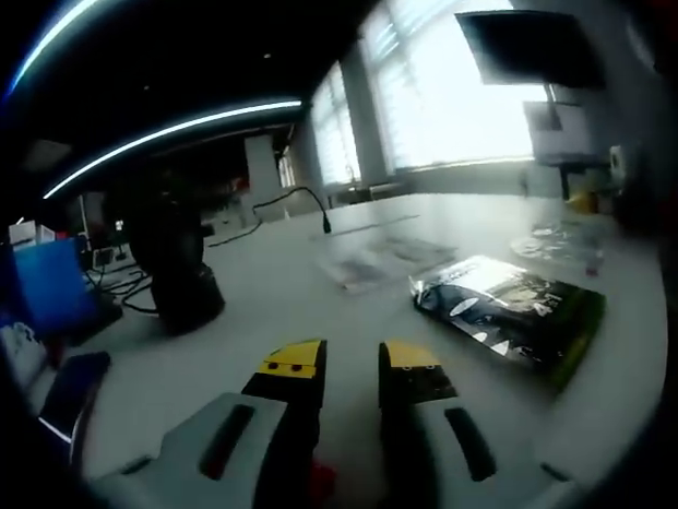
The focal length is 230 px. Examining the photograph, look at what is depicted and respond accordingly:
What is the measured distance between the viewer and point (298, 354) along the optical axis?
97 millimetres

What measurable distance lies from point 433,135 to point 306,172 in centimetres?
385.2

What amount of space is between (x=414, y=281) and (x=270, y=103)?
4219mm

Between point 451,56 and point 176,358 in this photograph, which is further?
point 451,56

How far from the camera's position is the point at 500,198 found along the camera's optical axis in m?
0.632

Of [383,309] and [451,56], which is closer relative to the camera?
[383,309]

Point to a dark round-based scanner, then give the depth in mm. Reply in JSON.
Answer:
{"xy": [177, 268], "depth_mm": 181}

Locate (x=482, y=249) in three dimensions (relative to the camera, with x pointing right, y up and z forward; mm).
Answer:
(189, 4, 263)

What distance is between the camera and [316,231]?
0.629 m

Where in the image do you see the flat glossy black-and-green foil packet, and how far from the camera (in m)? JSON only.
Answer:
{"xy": [511, 317], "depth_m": 0.115}

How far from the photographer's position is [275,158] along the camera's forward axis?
4822 mm

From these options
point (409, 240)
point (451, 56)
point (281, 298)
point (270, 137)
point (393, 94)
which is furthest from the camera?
point (270, 137)

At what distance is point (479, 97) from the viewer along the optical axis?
0.970 metres

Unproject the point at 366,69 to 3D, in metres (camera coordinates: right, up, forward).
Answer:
(0.281, 1.986, 1.875)

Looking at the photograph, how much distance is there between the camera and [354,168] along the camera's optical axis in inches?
115.35

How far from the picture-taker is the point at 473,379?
0.095m

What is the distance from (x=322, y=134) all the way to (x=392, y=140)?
7.110ft

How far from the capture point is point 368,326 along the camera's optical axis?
17.1 centimetres

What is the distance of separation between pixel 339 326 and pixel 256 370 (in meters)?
0.074
